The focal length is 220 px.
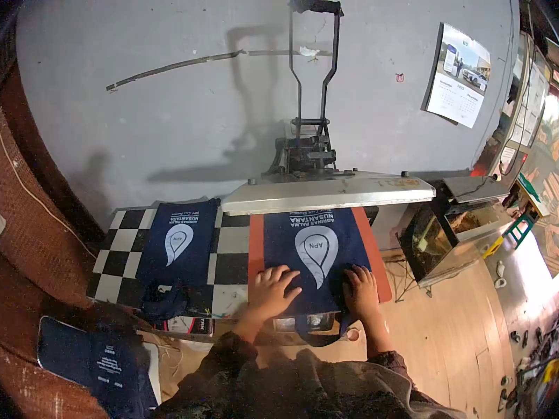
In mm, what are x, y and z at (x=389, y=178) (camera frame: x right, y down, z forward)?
(193, -54, 338)

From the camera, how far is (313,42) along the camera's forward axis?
54.1 cm

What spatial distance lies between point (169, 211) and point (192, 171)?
0.22m

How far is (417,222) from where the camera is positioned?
980 mm

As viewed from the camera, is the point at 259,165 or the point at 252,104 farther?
the point at 259,165

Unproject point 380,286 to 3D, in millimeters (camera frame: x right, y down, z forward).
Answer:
(280, 212, 518)

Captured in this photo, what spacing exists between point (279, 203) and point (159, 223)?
745mm

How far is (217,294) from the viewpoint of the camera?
667 millimetres

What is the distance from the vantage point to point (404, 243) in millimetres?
1103

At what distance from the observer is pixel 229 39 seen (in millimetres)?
519

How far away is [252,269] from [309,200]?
0.33 metres

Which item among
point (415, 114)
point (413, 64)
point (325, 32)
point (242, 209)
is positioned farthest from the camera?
point (415, 114)

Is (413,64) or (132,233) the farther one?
(132,233)

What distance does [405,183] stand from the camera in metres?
0.33

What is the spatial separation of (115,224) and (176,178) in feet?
1.40

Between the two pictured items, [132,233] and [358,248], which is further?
[132,233]

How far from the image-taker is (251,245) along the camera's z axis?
0.61m

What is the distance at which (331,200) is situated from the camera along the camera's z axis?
0.32 m

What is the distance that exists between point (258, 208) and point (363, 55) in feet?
2.22

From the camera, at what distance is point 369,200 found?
321 millimetres

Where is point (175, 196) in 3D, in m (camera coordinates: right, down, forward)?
(-0.498, -0.059, 0.942)

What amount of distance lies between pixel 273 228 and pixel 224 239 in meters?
0.24

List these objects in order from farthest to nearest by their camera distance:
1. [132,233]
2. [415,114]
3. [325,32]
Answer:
1. [132,233]
2. [415,114]
3. [325,32]
